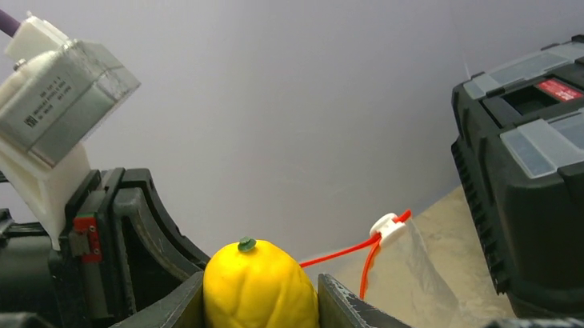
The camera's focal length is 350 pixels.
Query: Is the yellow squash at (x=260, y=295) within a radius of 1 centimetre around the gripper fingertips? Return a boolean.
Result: false
